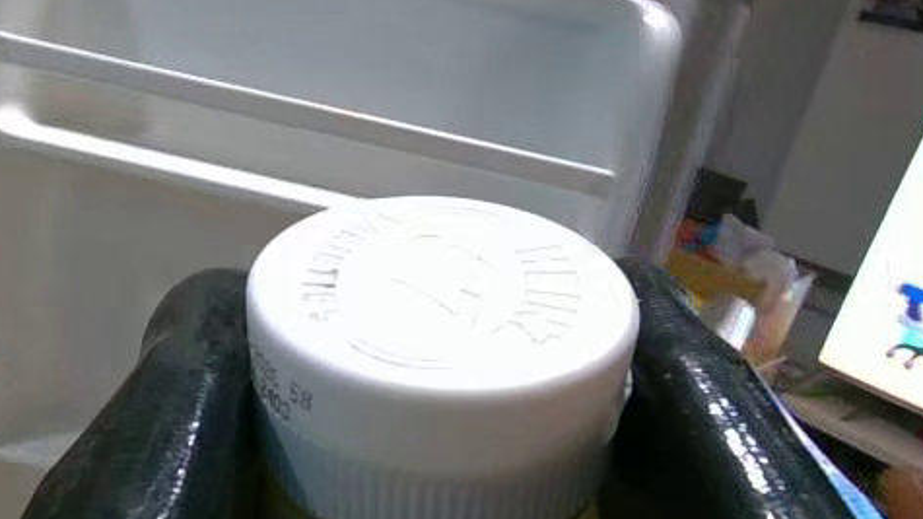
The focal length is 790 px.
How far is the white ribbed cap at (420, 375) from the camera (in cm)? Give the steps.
Physical size ≈ 3.3 cm
Opposite edges: (255, 375), (626, 375)
Size in the image = 626 − 255 = 371 px
Distance from the camera = focal length × physical size ÷ size in the image = 790 × 3.3 ÷ 371 = 7.0 cm
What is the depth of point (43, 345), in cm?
46.2
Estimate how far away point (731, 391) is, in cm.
6.6
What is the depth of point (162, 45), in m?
0.438
